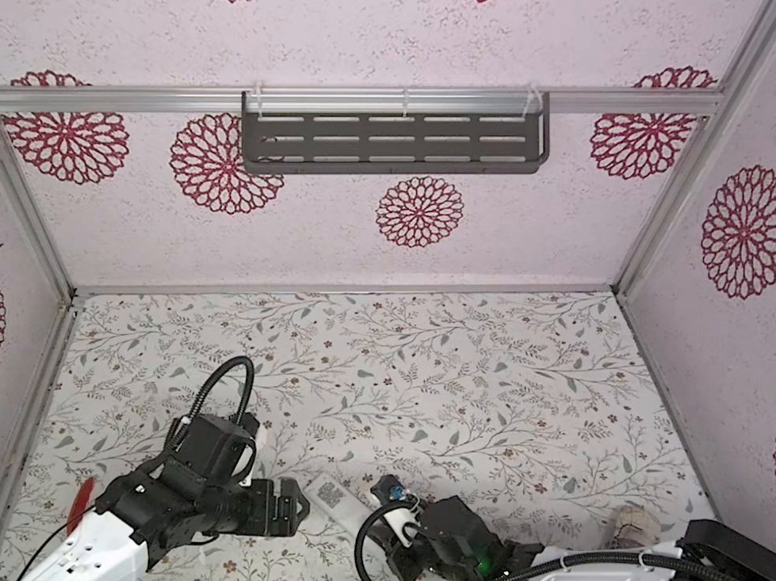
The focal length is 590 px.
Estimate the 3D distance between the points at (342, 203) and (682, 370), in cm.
71.1
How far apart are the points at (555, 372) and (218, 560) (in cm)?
68.9
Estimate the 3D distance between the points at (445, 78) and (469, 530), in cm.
69.5
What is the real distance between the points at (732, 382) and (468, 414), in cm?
42.8
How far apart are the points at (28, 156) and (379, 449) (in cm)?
79.8
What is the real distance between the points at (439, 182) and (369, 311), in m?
0.284
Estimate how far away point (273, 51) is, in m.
0.903
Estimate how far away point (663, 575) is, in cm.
49.1
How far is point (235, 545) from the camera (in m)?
0.895
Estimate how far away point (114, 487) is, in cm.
56.2
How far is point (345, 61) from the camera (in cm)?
91.8
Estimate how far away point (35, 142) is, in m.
1.015
